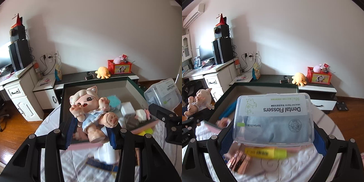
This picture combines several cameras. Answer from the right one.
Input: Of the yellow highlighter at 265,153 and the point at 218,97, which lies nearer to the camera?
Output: the yellow highlighter at 265,153
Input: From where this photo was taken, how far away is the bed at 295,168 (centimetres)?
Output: about 13.2 cm
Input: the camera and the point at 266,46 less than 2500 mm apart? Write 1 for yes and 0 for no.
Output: 1
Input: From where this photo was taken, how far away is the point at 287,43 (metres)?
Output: about 1.068 m
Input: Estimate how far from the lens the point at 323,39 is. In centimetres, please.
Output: about 91.7 cm
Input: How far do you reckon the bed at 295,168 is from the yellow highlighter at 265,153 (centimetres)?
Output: about 8.0 cm
